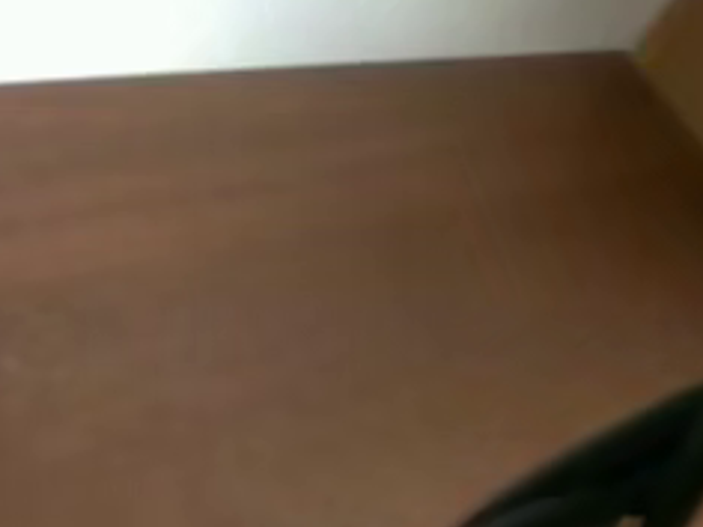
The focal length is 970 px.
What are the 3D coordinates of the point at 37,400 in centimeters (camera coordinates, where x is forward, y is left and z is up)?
(51.1, 15.8, -7.0)

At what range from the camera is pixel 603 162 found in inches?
33.91

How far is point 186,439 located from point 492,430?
198 millimetres

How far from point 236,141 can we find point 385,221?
0.118 metres

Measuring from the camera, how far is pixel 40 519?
0.474 m

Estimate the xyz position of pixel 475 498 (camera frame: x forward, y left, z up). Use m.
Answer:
(0.575, -0.075, -0.141)

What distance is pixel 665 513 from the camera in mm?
109

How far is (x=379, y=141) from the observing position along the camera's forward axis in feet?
2.465

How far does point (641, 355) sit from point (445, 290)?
0.167 metres

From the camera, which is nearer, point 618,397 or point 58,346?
point 58,346

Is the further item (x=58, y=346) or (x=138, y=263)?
(x=138, y=263)

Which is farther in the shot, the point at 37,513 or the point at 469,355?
the point at 469,355

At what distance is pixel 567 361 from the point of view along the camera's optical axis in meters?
0.679

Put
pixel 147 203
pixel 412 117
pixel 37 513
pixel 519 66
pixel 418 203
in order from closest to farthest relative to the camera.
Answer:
pixel 37 513, pixel 147 203, pixel 418 203, pixel 412 117, pixel 519 66

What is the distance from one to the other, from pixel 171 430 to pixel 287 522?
79 millimetres

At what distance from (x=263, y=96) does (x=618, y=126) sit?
0.366 meters

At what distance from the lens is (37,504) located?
1.568 ft

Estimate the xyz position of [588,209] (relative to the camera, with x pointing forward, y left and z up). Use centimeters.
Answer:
(80.4, -20.2, 4.5)

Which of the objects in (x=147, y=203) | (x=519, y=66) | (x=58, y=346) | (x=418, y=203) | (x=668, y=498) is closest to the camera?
(x=668, y=498)

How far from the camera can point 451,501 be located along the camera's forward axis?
567 mm

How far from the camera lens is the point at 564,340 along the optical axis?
69.1 centimetres

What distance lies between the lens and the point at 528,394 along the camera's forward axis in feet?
2.114

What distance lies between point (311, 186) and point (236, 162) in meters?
0.054
